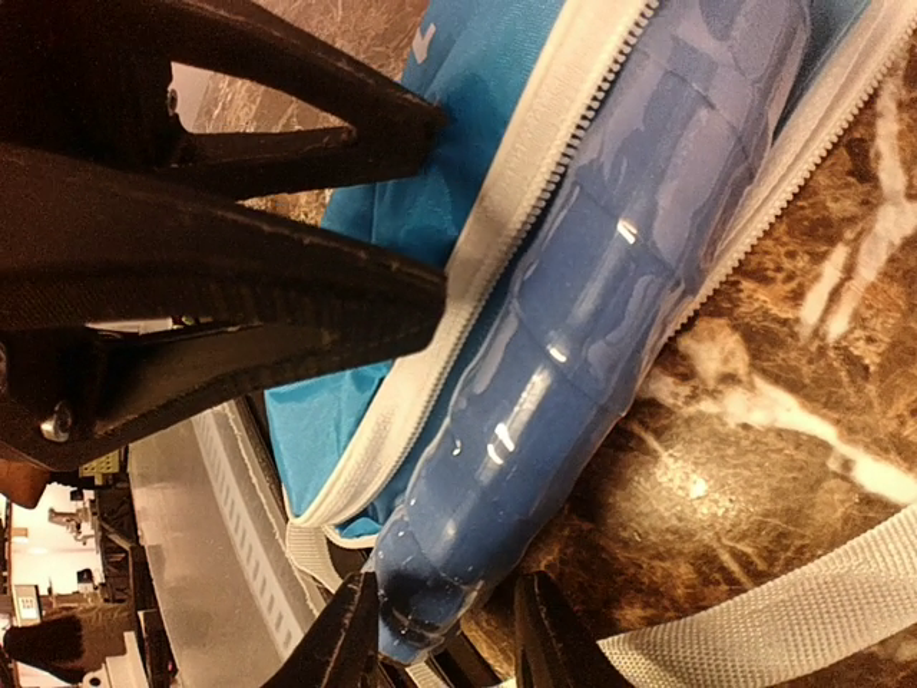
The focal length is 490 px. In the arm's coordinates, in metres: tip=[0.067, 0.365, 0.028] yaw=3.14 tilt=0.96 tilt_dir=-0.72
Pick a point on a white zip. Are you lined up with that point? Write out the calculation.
White zip: pixel (596, 32)
Spot straight below the gripper: (447, 594)
Offset right in the image ≈ 0.050 m
Offset up in the image ≈ 0.091 m
Image right, in the arm's axes = (cos(yaw), sin(yaw)) = (cos(3.14), sin(3.14)) = (-1.000, 0.002)
Image up, in the arm's axes = (-sin(yaw), cos(yaw)) = (-0.002, -1.000)
Move = offset right · image right + offset up · image up = 0.050 · (-1.000, 0.002) + 0.091 · (-0.002, -1.000) = (-0.050, -0.091) m
New position = tip + move = (0.067, 0.365) + (-0.050, -0.091) = (0.017, 0.274) m
Distance to move = √((-0.050)² + (-0.091)²) = 0.104 m
Lined up (within 0.02 m)? 0.104 ≥ 0.02, so no
